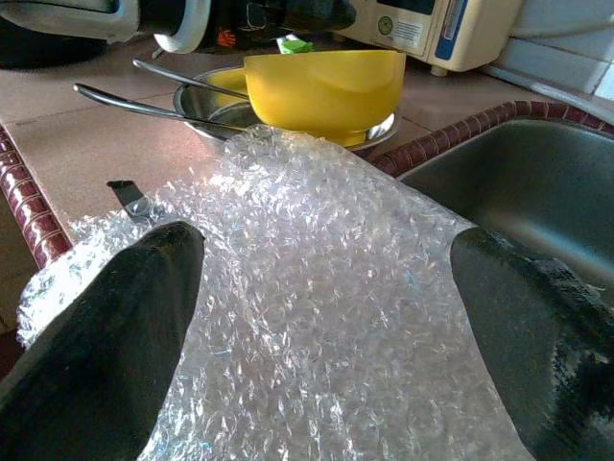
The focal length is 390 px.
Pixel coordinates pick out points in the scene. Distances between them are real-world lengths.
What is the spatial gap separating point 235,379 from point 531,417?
0.082 metres

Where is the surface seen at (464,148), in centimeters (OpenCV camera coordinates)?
(15.5, -7.1, 36.2)

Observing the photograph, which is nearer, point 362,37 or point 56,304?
point 56,304

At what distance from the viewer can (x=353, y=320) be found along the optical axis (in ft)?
0.440

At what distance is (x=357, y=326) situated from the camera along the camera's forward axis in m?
0.132

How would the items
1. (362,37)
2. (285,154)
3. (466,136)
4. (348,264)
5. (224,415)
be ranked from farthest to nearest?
(362,37), (466,136), (285,154), (348,264), (224,415)

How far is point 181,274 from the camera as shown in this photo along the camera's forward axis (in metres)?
0.086

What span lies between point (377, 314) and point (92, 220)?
6.43 inches

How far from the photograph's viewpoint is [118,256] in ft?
0.244

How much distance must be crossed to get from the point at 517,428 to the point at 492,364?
0.013 meters

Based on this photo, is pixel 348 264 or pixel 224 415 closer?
pixel 224 415

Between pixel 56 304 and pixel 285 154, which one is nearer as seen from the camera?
pixel 56 304

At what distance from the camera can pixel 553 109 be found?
41.0cm

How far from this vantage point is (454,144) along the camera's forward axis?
1.139ft

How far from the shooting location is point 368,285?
0.477 ft

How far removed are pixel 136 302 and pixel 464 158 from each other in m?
0.369

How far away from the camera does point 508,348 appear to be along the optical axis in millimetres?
74

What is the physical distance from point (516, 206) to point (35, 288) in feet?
1.555

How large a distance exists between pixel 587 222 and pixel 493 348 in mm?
435

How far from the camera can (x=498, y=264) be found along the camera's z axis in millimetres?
79

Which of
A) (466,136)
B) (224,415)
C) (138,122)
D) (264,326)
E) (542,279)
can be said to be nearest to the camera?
(542,279)

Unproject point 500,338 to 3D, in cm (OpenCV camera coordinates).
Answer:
(4.1, 2.4, 7.7)

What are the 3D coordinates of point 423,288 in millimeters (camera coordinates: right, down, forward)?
(46, 25, 144)
